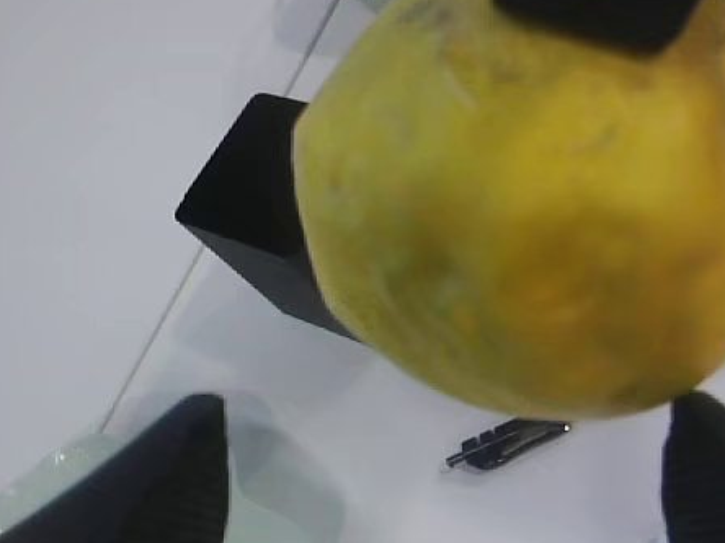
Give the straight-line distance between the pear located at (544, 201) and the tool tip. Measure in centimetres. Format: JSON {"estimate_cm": 5.3}
